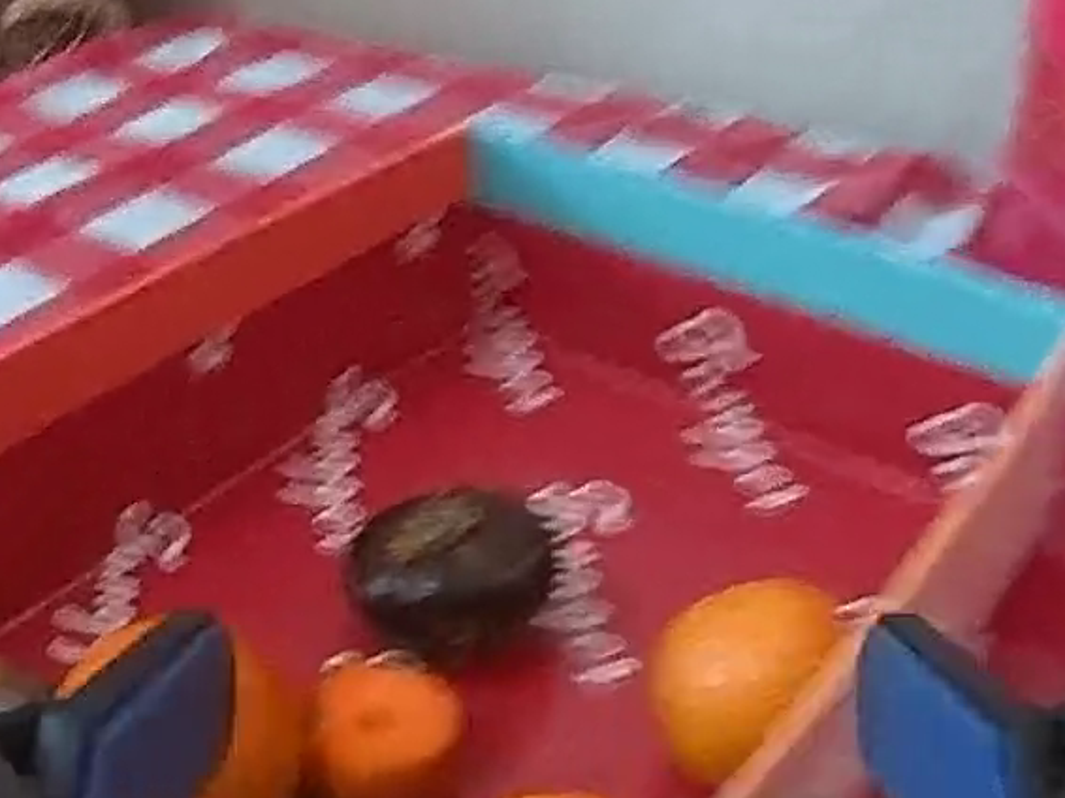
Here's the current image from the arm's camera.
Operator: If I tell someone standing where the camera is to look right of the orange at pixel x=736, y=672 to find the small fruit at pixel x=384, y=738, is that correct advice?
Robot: no
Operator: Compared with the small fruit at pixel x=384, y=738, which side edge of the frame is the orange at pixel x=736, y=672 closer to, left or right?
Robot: right
